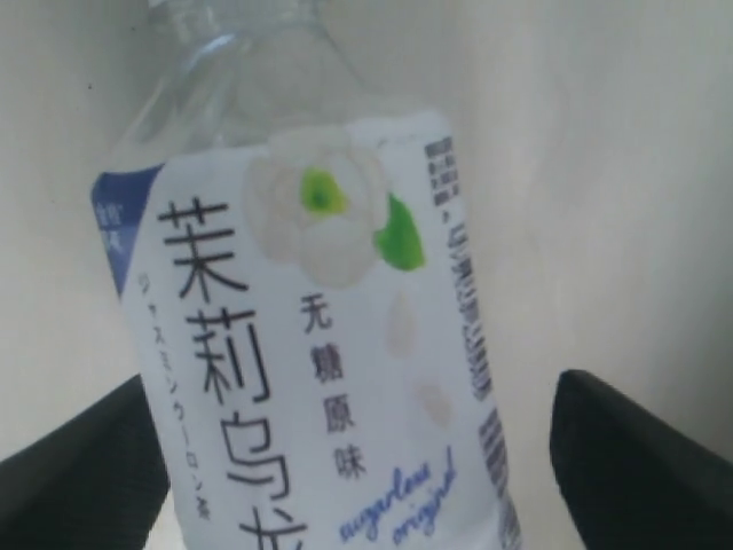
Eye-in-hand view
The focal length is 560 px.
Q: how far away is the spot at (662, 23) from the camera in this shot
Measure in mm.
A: approx. 142 millimetres
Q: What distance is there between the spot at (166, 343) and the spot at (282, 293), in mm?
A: approx. 22 millimetres
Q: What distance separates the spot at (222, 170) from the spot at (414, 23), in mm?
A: approx. 77 millimetres
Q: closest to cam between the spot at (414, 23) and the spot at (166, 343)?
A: the spot at (166, 343)
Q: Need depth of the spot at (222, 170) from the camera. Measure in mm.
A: approx. 76 millimetres
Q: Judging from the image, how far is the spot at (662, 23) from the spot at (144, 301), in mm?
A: approx. 137 millimetres
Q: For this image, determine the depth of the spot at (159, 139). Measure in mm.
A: approx. 84 millimetres
